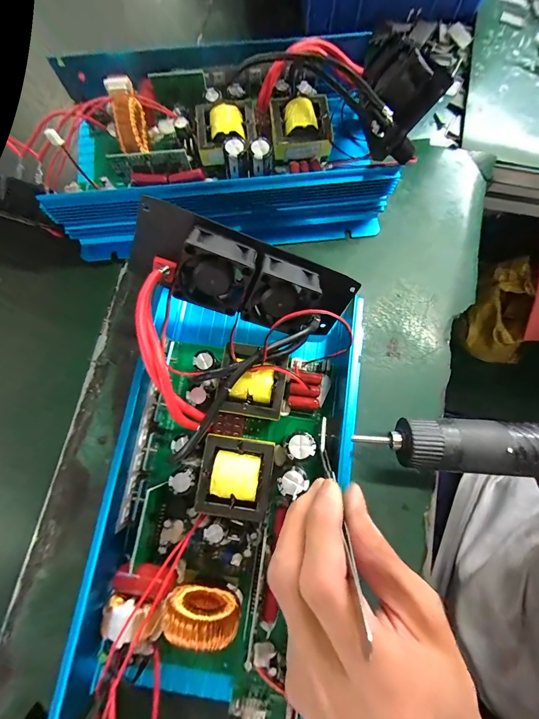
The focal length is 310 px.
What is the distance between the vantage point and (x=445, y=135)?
0.30 metres

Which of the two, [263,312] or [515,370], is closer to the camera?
[263,312]

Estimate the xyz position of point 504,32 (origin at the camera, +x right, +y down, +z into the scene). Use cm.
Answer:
(24.2, -33.6, 32.0)

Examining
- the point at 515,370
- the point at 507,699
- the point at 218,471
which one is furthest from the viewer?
the point at 515,370

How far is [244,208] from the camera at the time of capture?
25.0 cm

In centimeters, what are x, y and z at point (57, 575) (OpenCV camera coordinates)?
(-15.0, 15.3, 22.1)

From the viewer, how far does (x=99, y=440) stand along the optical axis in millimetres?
239

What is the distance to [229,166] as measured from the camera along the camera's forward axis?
0.765 feet

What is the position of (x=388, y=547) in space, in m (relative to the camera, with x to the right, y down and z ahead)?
(0.057, 0.090, 0.149)

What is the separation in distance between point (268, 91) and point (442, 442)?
0.30m

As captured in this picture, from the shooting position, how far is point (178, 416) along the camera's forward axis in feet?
0.60

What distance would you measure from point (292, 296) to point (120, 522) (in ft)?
0.58

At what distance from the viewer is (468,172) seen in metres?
0.29

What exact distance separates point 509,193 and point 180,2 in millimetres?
428

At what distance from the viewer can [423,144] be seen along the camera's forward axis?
29.0cm

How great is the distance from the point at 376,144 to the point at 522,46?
26.1 centimetres

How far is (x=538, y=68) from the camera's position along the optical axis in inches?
12.23

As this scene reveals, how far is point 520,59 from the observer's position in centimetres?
30.9

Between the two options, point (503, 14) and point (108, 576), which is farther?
point (503, 14)

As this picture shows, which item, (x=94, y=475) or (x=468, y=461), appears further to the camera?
(x=94, y=475)

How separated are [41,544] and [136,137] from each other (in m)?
0.31

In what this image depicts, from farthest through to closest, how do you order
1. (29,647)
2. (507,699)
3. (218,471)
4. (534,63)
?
(534,63) > (507,699) > (29,647) > (218,471)

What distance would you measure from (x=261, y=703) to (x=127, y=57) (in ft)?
1.56
